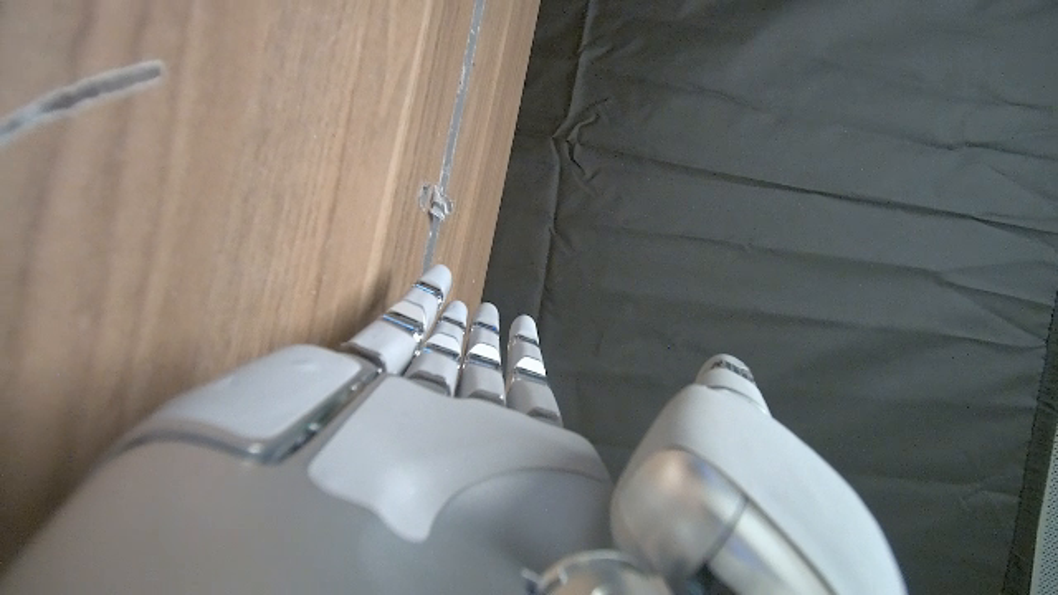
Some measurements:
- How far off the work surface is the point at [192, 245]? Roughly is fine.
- 0.00 m
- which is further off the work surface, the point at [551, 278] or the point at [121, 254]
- the point at [551, 278]
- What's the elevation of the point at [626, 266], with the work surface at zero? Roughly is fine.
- 0.19 m
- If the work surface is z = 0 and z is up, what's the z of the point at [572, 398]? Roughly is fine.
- 0.15 m
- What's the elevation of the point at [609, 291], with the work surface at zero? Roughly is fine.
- 0.18 m
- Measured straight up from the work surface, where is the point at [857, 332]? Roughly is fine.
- 0.54 m
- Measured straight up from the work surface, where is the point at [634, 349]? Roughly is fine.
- 0.23 m
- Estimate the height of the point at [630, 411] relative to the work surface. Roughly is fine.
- 0.24 m
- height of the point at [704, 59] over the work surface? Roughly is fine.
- 0.25 m
